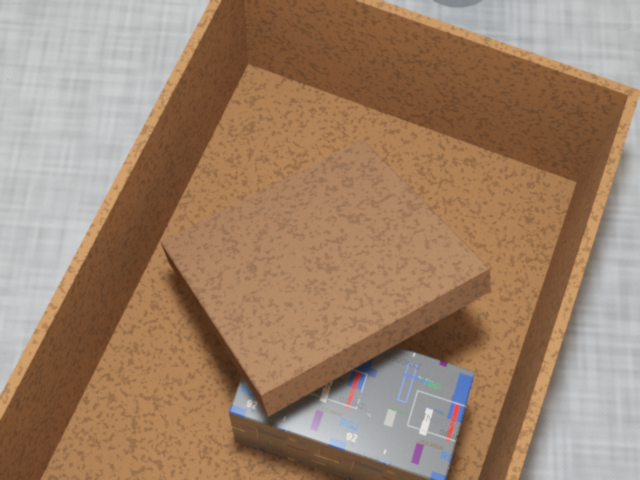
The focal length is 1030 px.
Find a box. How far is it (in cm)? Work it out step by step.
Location: (323, 273)
Opposite edges: (212, 330), (429, 207)
Apparent size = sqrt((429 - 212)**2 + (330 - 207)**2) = 249 px
Actual size ~ 14.2 cm
Depth = focal length * actual size / apparent size = 1030 * 14.2 / 249 = 58.7 cm
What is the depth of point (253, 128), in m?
0.724
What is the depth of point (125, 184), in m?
0.577
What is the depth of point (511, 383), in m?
0.650
